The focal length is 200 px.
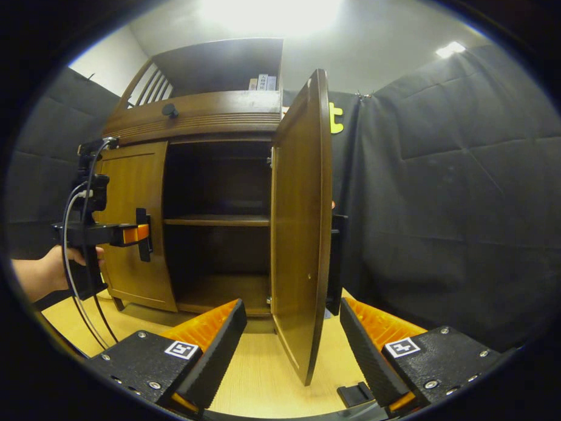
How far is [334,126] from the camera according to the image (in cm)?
106.9

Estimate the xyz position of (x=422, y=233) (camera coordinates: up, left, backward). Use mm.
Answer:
(-101, -558, -616)

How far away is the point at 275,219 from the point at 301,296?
0.718 ft

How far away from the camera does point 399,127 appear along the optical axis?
72.2 centimetres

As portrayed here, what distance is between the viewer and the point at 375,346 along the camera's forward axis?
64mm

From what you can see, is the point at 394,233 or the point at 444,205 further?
the point at 394,233

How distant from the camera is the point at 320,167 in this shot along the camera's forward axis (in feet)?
0.534

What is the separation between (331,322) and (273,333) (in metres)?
0.219

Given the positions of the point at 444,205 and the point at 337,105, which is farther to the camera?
the point at 337,105

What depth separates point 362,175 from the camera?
1.012 m

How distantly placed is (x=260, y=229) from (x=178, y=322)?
20.31 inches

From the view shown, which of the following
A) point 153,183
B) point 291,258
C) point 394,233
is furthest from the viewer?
point 394,233

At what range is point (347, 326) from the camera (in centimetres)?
10.7

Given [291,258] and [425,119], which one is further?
[425,119]

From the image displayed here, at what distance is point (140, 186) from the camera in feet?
1.220

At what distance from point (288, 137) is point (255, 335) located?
0.575 metres

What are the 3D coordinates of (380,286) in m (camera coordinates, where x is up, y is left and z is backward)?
(-0.418, -0.480, -0.787)

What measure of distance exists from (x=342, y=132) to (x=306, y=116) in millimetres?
1032

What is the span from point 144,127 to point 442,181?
973 millimetres

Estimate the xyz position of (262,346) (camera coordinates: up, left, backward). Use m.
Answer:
(-0.416, 0.056, -0.405)

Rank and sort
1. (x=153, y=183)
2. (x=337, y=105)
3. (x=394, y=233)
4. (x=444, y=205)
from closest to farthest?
(x=153, y=183)
(x=444, y=205)
(x=394, y=233)
(x=337, y=105)

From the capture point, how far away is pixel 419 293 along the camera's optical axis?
1.864 ft

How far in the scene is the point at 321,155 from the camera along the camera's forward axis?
0.529 feet
